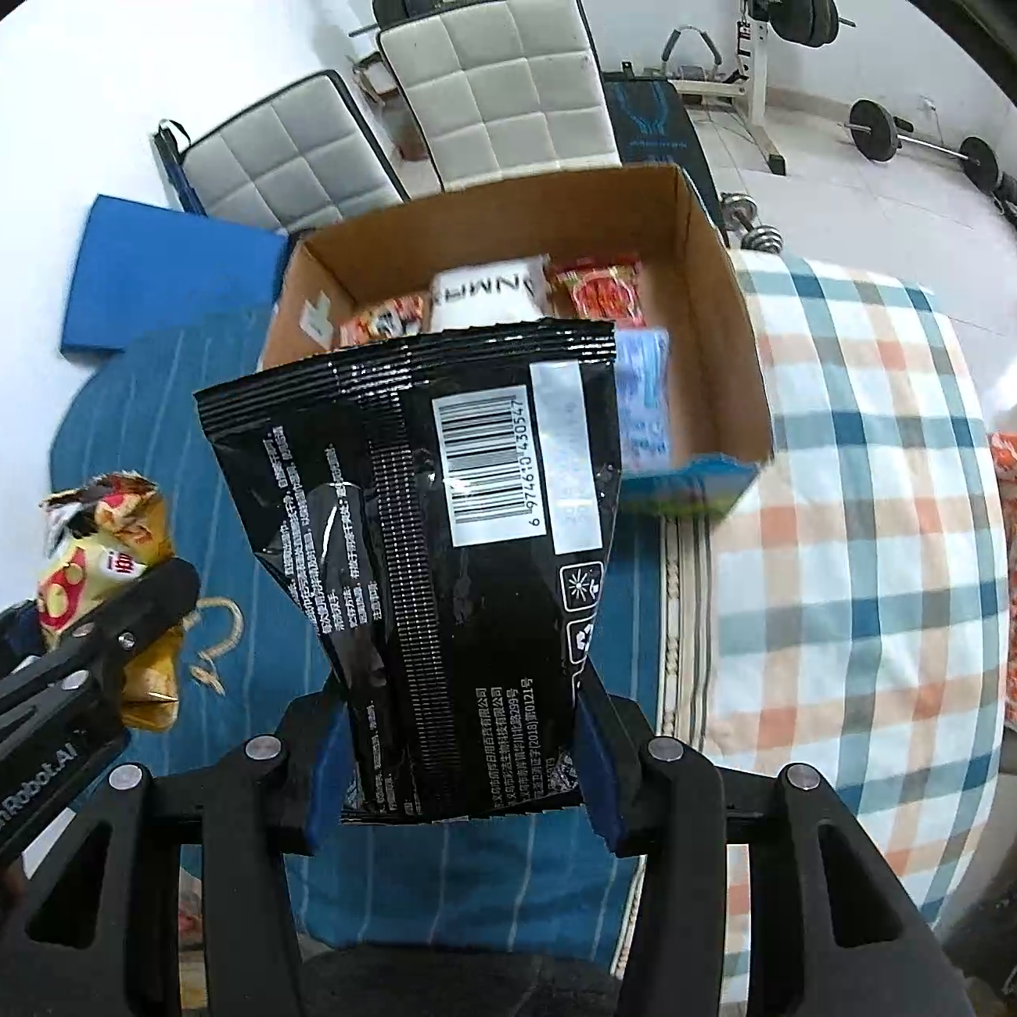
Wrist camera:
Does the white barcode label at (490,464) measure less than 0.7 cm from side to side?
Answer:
No
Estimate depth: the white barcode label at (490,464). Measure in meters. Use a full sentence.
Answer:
The z-distance from the camera to the white barcode label at (490,464) is 0.087 m.
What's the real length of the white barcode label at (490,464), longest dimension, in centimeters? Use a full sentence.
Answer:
In the real world, the longest dimension of the white barcode label at (490,464) is about 2.8 cm.
